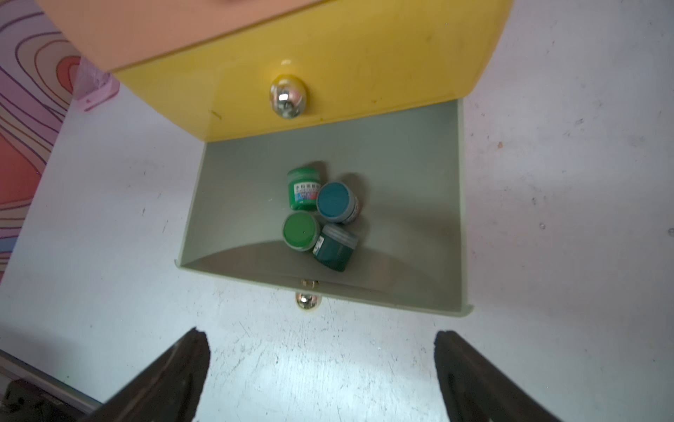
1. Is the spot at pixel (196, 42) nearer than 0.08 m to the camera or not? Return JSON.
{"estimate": false}
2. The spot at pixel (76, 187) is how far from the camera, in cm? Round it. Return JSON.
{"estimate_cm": 43}
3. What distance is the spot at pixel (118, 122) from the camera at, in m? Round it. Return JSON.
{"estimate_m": 0.44}
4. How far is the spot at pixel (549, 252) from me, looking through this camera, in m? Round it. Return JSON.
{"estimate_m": 0.20}
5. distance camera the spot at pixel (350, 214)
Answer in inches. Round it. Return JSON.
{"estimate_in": 8}
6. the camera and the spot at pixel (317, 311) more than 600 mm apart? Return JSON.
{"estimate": false}
